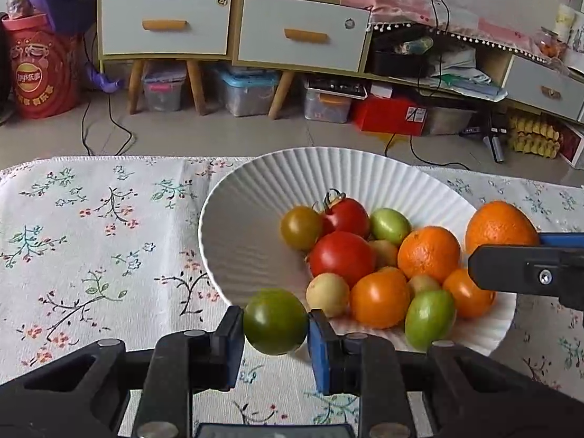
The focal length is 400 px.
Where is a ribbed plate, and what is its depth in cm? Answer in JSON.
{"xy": [244, 235], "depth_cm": 24.5}
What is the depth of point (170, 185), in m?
0.317
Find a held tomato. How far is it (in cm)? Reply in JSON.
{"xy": [275, 328], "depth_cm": 13.9}
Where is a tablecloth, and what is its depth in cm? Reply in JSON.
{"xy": [75, 256], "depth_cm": 25.0}
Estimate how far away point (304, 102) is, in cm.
120.4
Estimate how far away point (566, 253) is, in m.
0.101
